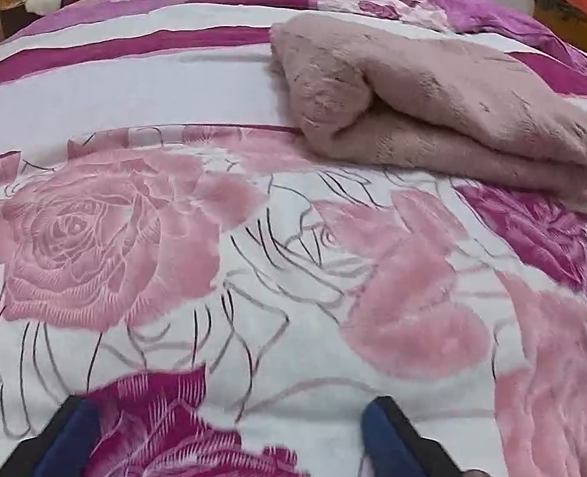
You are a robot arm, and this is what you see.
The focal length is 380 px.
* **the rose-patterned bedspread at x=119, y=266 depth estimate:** 12.1 cm
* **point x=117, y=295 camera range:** 11.2 cm
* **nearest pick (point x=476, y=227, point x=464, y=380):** Point x=464, y=380
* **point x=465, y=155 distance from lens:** 19.6 cm
